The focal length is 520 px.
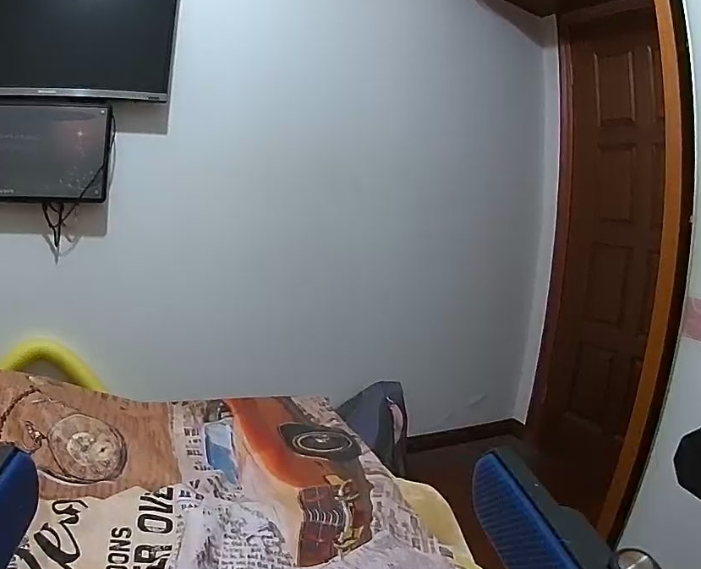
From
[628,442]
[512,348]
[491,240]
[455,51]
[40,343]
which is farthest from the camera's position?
[512,348]

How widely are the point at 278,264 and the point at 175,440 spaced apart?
915 millimetres

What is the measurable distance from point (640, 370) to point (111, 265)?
1.988 metres

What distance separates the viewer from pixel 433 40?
1.940 meters

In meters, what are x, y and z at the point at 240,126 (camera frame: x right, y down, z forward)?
(-0.344, -0.518, 1.611)

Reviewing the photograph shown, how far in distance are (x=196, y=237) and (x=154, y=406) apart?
0.690 metres

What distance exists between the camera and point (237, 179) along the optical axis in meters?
1.630

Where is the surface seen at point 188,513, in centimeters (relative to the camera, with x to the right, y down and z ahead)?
(-18.3, 27.0, 54.6)

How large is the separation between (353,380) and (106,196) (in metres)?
1.112

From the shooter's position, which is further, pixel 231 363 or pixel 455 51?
pixel 455 51

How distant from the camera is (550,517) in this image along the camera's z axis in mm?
88

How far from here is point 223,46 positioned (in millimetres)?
1546

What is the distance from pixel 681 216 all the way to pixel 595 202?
3.312ft

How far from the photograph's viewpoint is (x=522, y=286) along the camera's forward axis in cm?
234.9

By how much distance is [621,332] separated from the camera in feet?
6.386

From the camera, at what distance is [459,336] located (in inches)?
86.43

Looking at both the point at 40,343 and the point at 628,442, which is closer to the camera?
the point at 628,442

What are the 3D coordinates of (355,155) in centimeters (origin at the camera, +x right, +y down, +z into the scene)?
(2.6, -46.1, 182.7)

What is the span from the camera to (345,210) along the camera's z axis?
6.027ft

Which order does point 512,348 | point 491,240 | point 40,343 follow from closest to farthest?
point 40,343
point 491,240
point 512,348

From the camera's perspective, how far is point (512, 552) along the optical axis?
0.311 ft

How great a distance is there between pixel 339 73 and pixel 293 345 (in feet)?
3.234
